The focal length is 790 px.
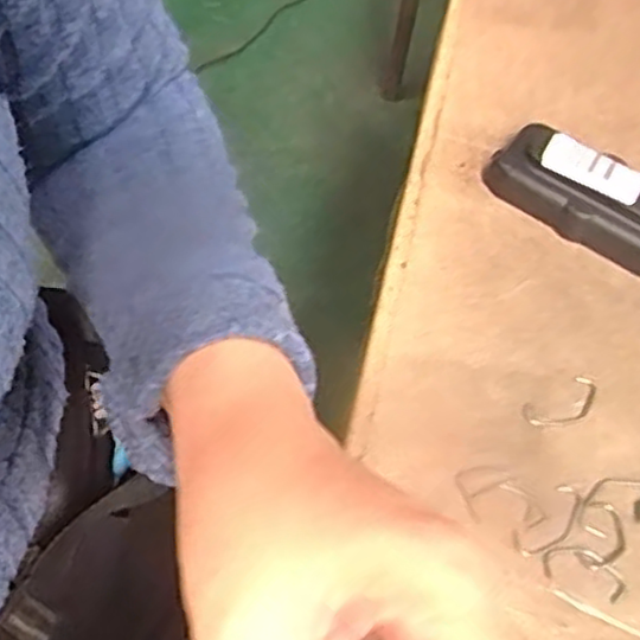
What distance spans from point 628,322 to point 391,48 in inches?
48.16

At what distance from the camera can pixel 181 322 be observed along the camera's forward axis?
0.234 m

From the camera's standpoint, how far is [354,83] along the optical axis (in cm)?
162.7

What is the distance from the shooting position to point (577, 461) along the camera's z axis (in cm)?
37.4

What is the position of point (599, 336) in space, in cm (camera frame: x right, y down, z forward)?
(14.0, 0.8, 40.9)

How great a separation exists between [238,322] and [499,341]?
0.203 metres

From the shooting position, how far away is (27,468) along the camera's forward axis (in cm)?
29.6

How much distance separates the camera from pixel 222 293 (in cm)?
24.3

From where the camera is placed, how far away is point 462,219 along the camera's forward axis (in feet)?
1.435

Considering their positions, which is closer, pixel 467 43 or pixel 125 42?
pixel 125 42

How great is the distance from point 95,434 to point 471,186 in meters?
0.243

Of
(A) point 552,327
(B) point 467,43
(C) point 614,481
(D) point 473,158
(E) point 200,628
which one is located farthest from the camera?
(B) point 467,43

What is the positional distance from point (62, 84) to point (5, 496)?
147 mm

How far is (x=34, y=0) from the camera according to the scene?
21.7 centimetres

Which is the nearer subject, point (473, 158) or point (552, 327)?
point (552, 327)

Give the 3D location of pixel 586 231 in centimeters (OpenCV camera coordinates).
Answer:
(14.2, -4.8, 43.1)

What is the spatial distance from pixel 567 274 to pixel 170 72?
0.234 m

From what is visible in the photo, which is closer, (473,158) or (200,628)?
(200,628)

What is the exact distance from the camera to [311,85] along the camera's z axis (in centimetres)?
172.7

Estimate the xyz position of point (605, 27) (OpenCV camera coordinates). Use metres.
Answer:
(0.190, -0.196, 0.533)

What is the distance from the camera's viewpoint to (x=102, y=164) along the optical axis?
11.48 inches

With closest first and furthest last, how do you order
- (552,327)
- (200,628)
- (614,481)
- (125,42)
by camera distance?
(200,628) → (125,42) → (614,481) → (552,327)

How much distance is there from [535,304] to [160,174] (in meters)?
0.216
